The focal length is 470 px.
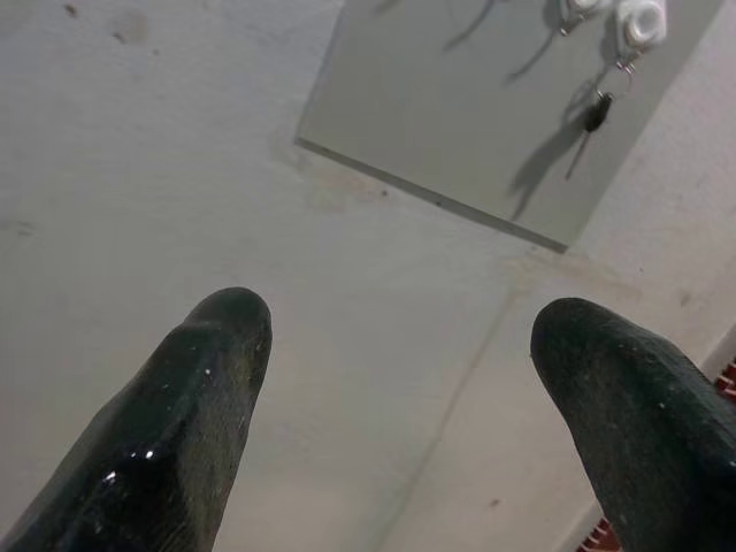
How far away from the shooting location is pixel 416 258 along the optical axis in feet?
1.417

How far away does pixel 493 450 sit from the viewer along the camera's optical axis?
0.562 meters

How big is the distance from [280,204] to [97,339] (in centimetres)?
20.5

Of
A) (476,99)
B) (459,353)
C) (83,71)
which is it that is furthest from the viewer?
(459,353)

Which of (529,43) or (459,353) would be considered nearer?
(529,43)

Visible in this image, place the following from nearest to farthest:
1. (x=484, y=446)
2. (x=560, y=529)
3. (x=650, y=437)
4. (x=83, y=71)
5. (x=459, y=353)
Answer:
1. (x=650, y=437)
2. (x=83, y=71)
3. (x=459, y=353)
4. (x=484, y=446)
5. (x=560, y=529)

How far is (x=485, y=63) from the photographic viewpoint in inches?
14.26

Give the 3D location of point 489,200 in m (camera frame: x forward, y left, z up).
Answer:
(0.416, -0.105, 0.066)

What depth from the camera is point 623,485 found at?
7.2cm

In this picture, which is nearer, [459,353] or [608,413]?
[608,413]

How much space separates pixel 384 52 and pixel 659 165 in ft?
0.919

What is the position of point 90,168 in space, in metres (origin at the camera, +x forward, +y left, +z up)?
(0.349, 0.211, 0.080)

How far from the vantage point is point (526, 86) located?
1.230 feet

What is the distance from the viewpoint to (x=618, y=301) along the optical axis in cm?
50.0

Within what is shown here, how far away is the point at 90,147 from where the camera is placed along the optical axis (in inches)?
13.47

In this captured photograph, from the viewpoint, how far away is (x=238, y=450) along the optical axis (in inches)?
3.26

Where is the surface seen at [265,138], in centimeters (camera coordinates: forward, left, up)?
(36.1, 8.2, 10.6)

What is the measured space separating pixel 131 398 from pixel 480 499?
62.2 centimetres

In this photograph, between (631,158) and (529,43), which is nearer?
(529,43)

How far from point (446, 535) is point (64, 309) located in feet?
1.725

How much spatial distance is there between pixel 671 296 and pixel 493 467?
0.940ft

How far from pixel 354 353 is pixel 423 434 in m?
0.142

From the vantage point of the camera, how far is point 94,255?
0.379 m
